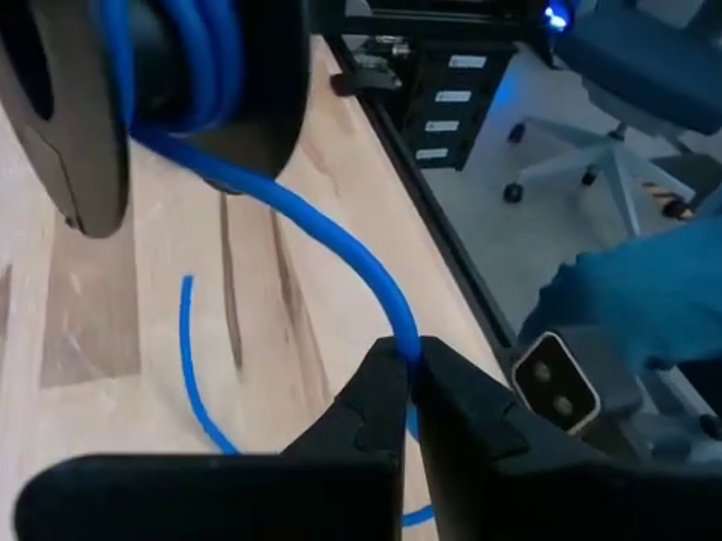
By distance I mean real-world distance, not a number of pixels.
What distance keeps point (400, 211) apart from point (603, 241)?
1447 mm

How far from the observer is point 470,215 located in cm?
153.5

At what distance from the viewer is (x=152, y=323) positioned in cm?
24.8

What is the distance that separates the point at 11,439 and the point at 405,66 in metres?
0.508

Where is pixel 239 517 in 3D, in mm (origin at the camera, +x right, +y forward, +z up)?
(-9, 35, -18)

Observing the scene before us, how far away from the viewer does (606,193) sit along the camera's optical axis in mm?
1760

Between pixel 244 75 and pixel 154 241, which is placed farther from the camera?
pixel 154 241

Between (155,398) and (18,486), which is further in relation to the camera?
(155,398)

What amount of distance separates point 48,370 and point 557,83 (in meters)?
2.520

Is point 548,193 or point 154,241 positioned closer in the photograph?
point 154,241

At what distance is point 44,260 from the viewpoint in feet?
0.857

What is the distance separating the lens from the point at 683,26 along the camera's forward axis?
157.4cm

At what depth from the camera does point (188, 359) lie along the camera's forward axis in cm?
23.7

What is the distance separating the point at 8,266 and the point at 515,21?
549mm

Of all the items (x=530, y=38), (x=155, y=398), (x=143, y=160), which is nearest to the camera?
(x=155, y=398)

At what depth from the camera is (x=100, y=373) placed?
0.226 m

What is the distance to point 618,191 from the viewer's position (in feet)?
5.172

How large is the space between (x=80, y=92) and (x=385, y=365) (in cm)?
6.3

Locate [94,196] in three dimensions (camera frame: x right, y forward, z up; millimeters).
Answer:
(-44, 79, 12)

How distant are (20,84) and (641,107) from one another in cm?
154.0

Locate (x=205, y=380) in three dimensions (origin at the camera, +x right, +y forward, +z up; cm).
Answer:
(-7.6, 23.4, -5.4)

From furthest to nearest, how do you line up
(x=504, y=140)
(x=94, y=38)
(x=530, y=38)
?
(x=504, y=140), (x=530, y=38), (x=94, y=38)

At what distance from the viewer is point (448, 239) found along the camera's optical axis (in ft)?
1.095
